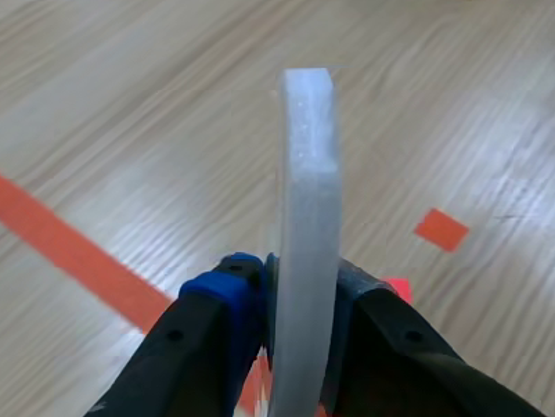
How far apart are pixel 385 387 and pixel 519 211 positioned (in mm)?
204

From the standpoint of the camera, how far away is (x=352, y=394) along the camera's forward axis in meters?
0.106

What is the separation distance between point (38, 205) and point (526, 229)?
0.237 meters

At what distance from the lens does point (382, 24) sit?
1.205 feet

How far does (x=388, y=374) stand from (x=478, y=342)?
15.0 centimetres

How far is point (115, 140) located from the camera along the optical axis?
0.298 metres

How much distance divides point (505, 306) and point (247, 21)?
0.242m

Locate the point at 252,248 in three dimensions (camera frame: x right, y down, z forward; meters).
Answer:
(-0.012, 0.019, 0.253)

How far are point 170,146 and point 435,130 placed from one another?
143 millimetres

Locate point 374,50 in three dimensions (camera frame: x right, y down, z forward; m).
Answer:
(0.059, -0.096, 0.349)

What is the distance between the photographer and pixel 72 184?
0.907ft

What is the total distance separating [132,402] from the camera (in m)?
0.072

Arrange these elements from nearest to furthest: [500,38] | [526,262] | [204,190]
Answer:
1. [526,262]
2. [204,190]
3. [500,38]

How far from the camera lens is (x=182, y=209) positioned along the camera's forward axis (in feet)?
0.877

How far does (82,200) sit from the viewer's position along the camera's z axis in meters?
0.270

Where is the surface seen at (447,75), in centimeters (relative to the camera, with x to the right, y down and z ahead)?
(9.9, -7.7, 33.5)

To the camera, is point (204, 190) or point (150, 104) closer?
point (204, 190)

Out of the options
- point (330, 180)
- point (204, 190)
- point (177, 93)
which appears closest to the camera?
point (330, 180)

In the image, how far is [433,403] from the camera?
0.078m

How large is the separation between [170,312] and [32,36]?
0.324m

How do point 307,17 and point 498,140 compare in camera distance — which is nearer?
point 498,140

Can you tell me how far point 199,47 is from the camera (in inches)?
13.82

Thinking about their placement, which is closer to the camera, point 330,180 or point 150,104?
point 330,180
